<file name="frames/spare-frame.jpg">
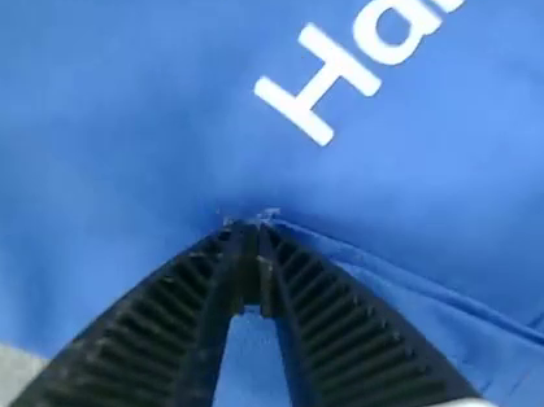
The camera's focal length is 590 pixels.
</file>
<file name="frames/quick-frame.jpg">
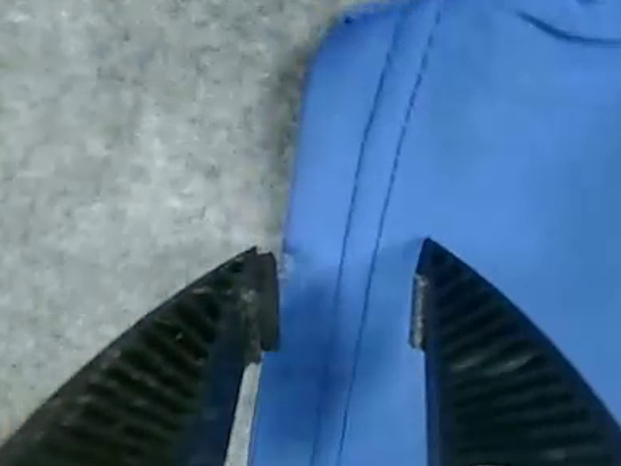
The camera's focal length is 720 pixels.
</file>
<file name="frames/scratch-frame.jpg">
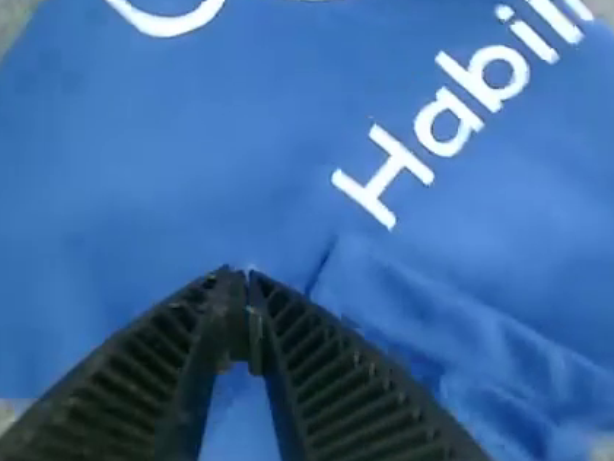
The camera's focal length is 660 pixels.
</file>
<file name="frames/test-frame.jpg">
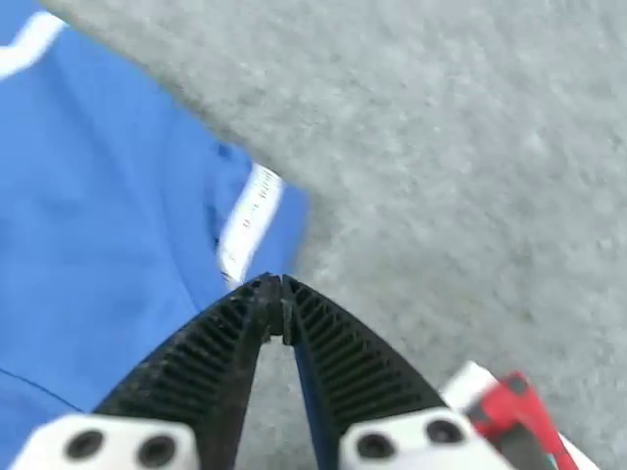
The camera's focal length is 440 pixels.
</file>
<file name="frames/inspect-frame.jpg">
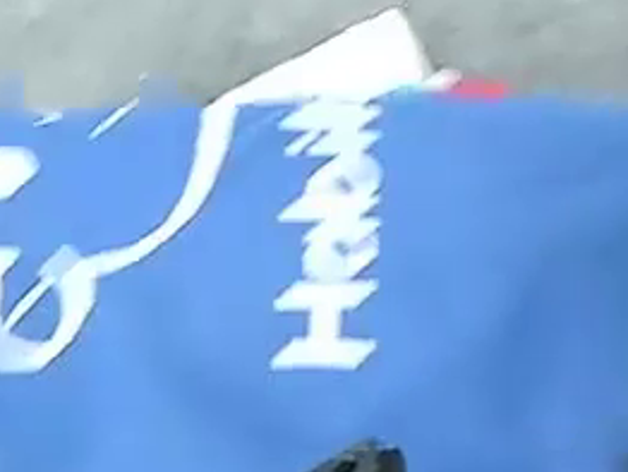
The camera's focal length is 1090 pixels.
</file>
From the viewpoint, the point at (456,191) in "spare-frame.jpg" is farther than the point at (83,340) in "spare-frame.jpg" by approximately 4.9 cm.
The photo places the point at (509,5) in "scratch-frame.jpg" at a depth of 16.5 cm.
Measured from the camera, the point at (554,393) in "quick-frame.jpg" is 9.5 cm away.
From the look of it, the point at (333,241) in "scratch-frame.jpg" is 17.5 cm from the camera.
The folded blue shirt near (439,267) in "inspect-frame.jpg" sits 24.9 cm from the camera.
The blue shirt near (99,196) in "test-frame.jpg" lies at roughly 18.5 cm from the camera.
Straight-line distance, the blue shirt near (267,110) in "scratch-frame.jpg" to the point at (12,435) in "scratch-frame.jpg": 10.2 cm.
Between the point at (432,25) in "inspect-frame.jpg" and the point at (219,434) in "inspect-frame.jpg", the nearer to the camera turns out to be the point at (219,434) in "inspect-frame.jpg".
